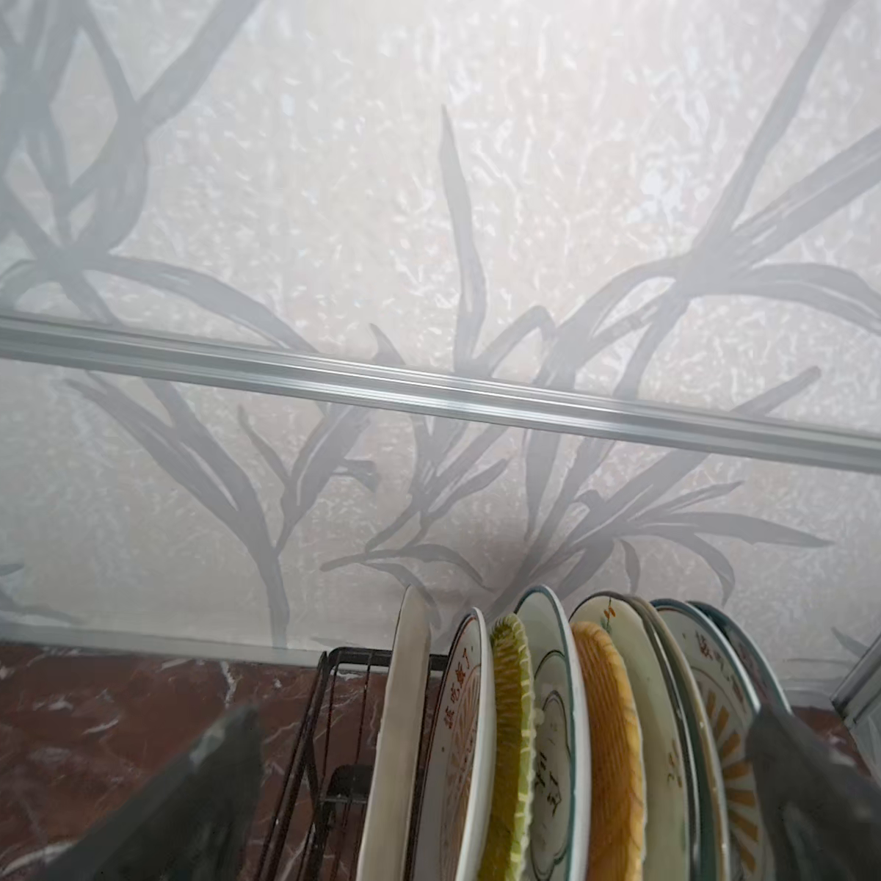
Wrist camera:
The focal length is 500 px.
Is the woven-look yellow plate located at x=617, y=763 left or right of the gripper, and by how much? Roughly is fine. right: 5 cm
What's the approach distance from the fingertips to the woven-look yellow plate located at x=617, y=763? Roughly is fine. about 9 cm
